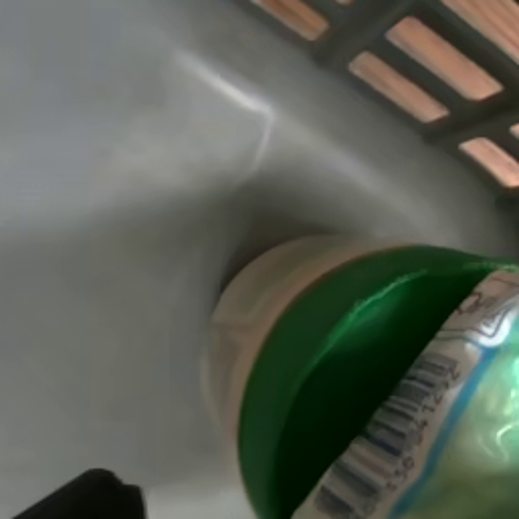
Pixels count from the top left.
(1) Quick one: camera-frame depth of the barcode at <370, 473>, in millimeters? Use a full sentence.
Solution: The barcode at <370, 473> sits 77 mm from the camera.
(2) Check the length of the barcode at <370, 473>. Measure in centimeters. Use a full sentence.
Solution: From one end to the other, the barcode at <370, 473> is roughly 2.3 cm.
